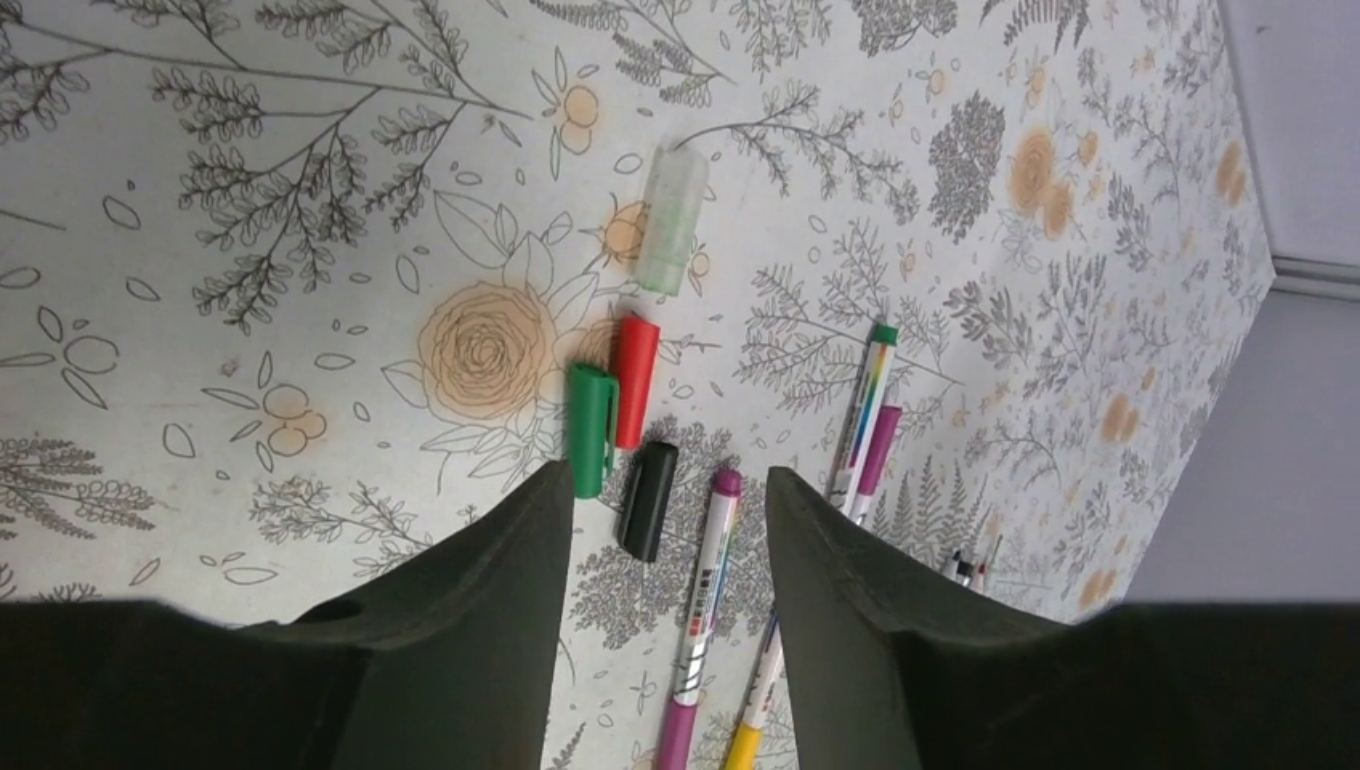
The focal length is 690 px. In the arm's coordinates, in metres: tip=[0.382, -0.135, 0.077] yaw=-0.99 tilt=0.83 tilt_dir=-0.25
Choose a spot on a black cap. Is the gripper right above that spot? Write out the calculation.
Black cap: pixel (658, 456)
Spot straight below the gripper: (524, 391)
Offset right in the picture ≈ 0.042 m
Offset up in the picture ≈ -0.030 m
Picture right, in the arm's axes = (cos(yaw), sin(yaw)) = (cos(-0.99), sin(-0.99)) = (0.549, -0.836)
Picture up, in the arm's axes = (-sin(yaw), cos(yaw)) = (0.836, 0.549)
Move = offset right × picture right + offset up × picture up = 0.042 × (0.549, -0.836) + (-0.030) × (0.836, 0.549) = (-0.002, -0.052) m
Goal = tip + move = (0.382, -0.135) + (-0.002, -0.052) = (0.380, -0.187) m
Distance to move = √((-0.002)² + (-0.052)²) = 0.052 m
Lined up (within 0.02 m)? 0.052 ≥ 0.02, so no
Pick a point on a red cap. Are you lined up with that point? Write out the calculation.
Red cap: pixel (639, 336)
Spot straight below the gripper: (524, 391)
Offset right in the picture ≈ 0.034 m
Offset up in the picture ≈ 0.014 m
Picture right, in the arm's axes = (cos(yaw), sin(yaw)) = (cos(-0.99), sin(-0.99)) = (0.549, -0.836)
Picture up, in the arm's axes = (-sin(yaw), cos(yaw)) = (0.836, 0.549)
Move = offset right × picture right + offset up × picture up = 0.034 × (0.549, -0.836) + 0.014 × (0.836, 0.549) = (0.030, -0.021) m
Goal = tip + move = (0.382, -0.135) + (0.030, -0.021) = (0.412, -0.156) m
Distance to move = √(0.030² + (-0.021)²) = 0.037 m
Lined up (within 0.02 m)? 0.037 ≥ 0.02, so no
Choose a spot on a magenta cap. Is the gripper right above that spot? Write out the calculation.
Magenta cap: pixel (890, 413)
Spot straight below the gripper: (524, 391)
Offset right in the picture ≈ 0.168 m
Offset up in the picture ≈ -0.045 m
Picture right, in the arm's axes = (cos(yaw), sin(yaw)) = (cos(-0.99), sin(-0.99)) = (0.549, -0.836)
Picture up, in the arm's axes = (-sin(yaw), cos(yaw)) = (0.836, 0.549)
Move = offset right × picture right + offset up × picture up = 0.168 × (0.549, -0.836) + (-0.045) × (0.836, 0.549) = (0.055, -0.165) m
Goal = tip + move = (0.382, -0.135) + (0.055, -0.165) = (0.437, -0.300) m
Distance to move = √(0.055² + (-0.165)²) = 0.174 m
Lined up (within 0.02 m)? 0.174 ≥ 0.02, so no
